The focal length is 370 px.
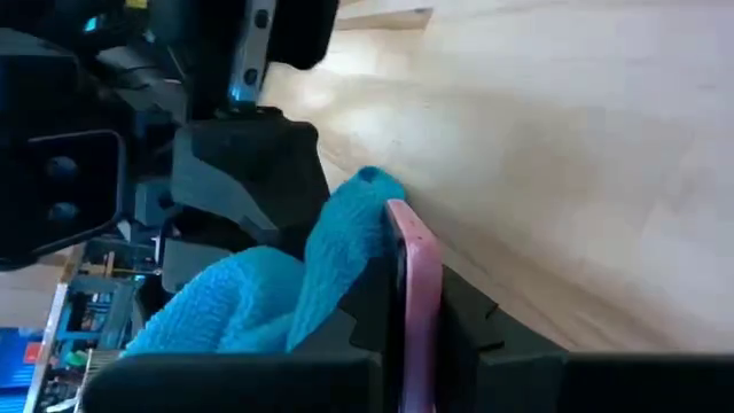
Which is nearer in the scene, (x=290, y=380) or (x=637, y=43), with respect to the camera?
(x=290, y=380)

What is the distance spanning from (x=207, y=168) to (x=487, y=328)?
0.105 m

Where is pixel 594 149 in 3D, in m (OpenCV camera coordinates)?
(0.080, -0.022, 0.132)

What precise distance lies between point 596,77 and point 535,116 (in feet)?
0.084

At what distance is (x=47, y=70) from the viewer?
114mm

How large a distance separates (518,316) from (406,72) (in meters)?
0.168

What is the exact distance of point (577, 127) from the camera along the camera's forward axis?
0.139 metres

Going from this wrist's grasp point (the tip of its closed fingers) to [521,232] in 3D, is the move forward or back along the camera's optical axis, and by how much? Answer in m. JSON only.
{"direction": "forward", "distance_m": 0.038}

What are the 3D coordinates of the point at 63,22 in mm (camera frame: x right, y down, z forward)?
(-126, -77, 150)

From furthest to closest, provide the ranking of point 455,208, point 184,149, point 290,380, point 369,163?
point 369,163, point 455,208, point 184,149, point 290,380

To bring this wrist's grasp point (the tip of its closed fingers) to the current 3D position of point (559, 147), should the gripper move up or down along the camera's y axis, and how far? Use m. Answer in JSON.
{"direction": "up", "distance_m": 0.043}

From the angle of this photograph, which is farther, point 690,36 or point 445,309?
point 690,36

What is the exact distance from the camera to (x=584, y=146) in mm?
135

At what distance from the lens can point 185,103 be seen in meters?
0.144

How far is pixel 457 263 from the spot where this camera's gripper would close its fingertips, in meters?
0.068

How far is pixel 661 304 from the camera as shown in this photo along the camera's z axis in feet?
0.348

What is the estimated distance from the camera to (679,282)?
0.104 metres

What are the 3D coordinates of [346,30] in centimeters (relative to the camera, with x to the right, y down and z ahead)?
(-2.1, -16.4, 33.8)

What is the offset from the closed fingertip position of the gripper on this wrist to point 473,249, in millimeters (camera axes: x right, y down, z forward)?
(36, -1, 55)

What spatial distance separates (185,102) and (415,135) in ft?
0.405

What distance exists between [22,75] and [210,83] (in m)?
0.054

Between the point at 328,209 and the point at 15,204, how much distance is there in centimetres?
10.2

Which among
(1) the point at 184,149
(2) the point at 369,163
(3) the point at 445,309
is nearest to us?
(3) the point at 445,309

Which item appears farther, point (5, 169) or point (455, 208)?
point (455, 208)

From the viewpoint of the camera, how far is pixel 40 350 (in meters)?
2.701

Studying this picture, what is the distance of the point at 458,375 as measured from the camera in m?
0.074

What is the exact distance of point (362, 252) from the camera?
0.339ft
